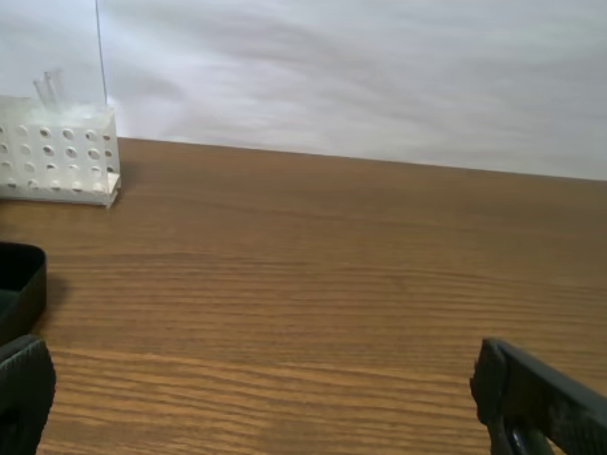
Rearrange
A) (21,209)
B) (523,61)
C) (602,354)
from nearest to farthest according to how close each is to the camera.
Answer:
(602,354)
(21,209)
(523,61)

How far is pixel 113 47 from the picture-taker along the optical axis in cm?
53.9

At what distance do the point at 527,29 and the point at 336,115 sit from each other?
0.823 feet

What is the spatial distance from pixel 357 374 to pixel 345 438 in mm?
52

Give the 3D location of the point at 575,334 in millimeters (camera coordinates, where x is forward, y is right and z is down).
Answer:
(387, 227, 90)

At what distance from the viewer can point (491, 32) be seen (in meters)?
0.561

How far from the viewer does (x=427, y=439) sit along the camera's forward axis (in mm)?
280

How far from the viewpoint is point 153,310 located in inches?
13.11

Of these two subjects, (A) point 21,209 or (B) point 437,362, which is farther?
(A) point 21,209

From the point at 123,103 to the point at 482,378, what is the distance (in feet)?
1.947

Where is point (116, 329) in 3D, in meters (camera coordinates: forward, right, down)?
(0.312, -0.139, 0.076)

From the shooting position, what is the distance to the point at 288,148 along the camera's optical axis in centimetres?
63.0

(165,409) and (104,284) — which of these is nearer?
(165,409)

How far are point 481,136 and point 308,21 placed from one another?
11.46 inches

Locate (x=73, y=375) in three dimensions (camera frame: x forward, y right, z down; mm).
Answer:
(273, -152, 98)

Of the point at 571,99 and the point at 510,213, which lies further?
the point at 571,99

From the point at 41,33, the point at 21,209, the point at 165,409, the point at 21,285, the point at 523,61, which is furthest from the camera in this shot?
the point at 523,61

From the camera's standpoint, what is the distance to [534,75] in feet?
1.954

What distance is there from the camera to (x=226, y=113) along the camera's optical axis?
596 mm

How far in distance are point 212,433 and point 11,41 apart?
21.76 inches

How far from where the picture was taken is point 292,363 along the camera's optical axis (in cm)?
31.2

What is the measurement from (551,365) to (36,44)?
0.658 metres

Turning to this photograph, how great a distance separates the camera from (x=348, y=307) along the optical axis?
372 millimetres
